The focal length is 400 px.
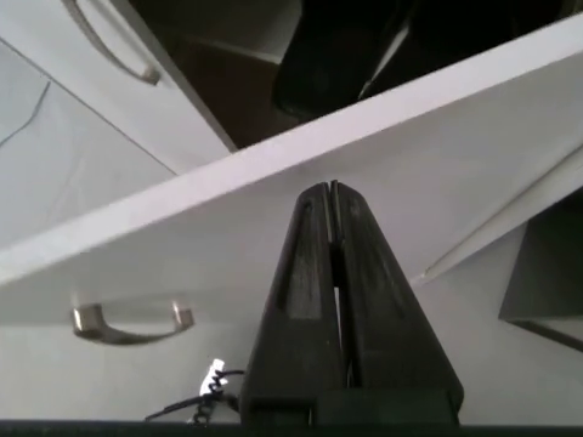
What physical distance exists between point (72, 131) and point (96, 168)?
153mm

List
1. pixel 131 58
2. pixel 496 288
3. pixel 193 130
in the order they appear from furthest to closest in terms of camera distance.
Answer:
pixel 496 288, pixel 193 130, pixel 131 58

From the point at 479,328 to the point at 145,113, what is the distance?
0.811 meters

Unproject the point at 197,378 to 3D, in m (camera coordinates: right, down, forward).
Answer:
(-0.229, 0.390, 0.994)

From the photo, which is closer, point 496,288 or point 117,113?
point 117,113

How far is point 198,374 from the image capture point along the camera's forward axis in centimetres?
99.4

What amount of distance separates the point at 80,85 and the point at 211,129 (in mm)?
190

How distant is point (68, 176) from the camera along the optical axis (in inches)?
46.47

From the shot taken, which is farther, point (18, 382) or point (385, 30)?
point (18, 382)

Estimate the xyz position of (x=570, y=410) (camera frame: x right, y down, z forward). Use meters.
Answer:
(0.580, 0.401, 0.822)

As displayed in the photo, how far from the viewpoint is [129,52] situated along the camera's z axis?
0.319 meters

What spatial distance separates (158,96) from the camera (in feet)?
1.295

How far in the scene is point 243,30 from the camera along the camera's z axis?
16.33 inches

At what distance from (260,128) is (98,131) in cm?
76.6

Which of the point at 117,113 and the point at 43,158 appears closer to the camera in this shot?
the point at 117,113

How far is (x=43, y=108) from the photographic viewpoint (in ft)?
4.098

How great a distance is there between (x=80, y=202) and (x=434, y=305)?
0.985 m

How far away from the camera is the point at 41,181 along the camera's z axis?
3.926 ft

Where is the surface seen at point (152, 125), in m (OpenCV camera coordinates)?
(-0.179, -0.121, 0.525)

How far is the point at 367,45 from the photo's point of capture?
37.6cm

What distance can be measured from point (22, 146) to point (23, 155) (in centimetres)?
3.3

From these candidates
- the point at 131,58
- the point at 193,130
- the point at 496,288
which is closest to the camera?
the point at 131,58

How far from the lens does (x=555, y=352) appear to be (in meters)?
0.850
